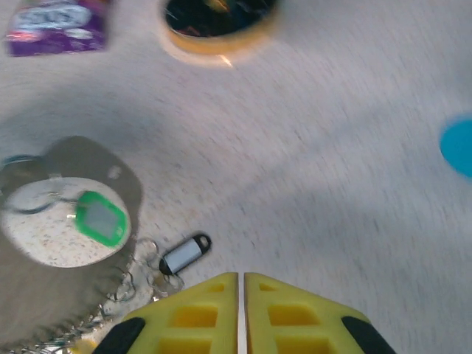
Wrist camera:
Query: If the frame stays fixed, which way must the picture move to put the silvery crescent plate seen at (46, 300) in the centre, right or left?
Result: right
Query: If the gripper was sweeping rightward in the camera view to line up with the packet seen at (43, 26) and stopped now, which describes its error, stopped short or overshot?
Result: overshot
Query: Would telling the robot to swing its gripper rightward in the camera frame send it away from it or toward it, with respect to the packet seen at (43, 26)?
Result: away from it
